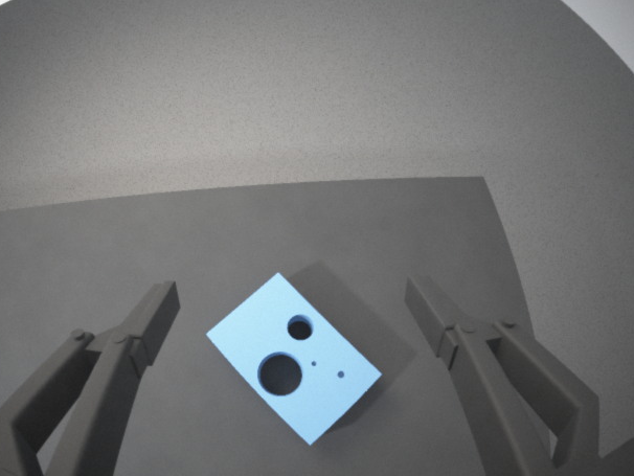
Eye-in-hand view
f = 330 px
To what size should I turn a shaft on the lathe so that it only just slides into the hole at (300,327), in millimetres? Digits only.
25
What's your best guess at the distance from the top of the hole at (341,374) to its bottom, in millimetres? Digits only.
5
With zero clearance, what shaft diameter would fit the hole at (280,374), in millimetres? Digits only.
41
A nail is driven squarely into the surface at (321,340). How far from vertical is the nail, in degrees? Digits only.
0
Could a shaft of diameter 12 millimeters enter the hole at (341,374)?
Nope
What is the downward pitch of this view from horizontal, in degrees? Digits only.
64
